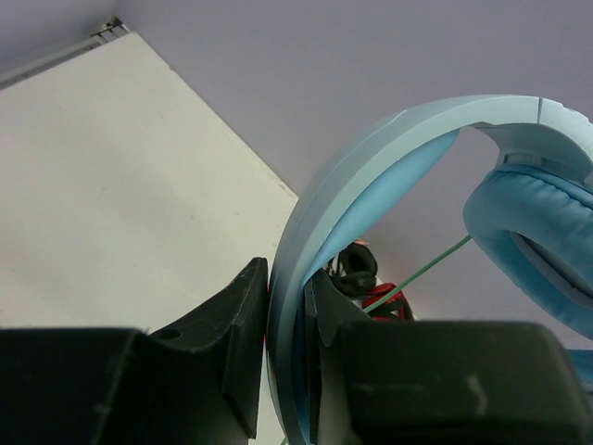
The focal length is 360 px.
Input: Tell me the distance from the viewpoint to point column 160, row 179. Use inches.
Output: Roughly 23.3 inches from the viewpoint.
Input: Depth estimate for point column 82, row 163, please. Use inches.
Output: The depth is 20.2 inches.
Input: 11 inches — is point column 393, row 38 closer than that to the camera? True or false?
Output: false
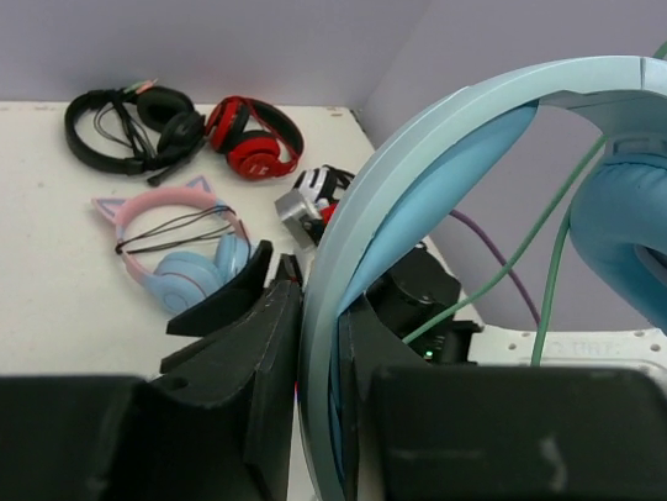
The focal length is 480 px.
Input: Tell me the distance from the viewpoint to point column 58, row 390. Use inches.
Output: Roughly 1.3 inches from the viewpoint.
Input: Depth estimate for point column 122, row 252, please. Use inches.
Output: The depth is 23.9 inches.
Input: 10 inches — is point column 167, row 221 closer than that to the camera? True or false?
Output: false
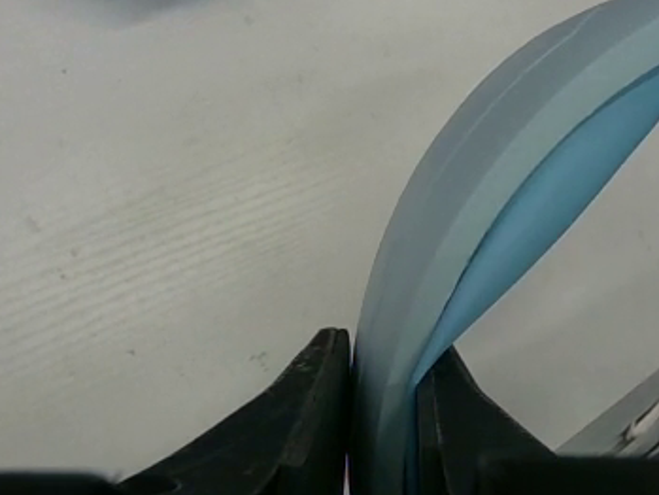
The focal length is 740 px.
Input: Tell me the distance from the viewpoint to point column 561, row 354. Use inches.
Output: Roughly 15.2 inches from the viewpoint.
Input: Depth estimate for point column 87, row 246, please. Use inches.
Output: The depth is 12.6 inches.
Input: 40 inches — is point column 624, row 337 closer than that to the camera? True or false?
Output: true
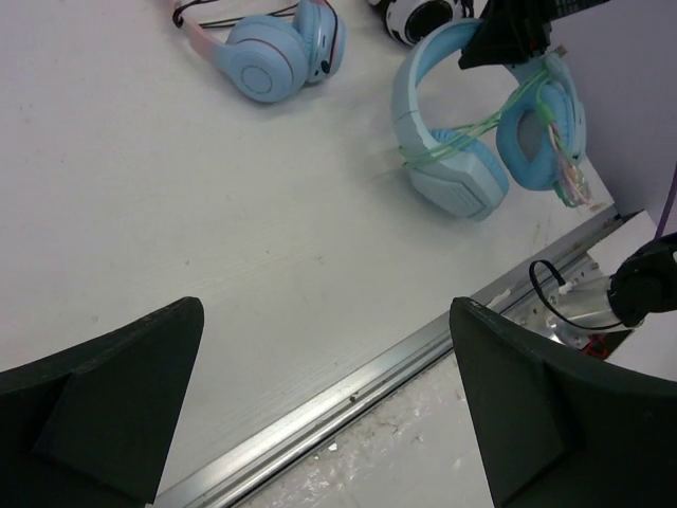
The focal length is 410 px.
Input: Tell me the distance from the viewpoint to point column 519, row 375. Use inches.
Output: Roughly 3.6 inches from the viewpoint.
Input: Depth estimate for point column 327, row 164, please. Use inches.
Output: The depth is 18.4 inches.
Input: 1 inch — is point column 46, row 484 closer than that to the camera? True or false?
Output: false
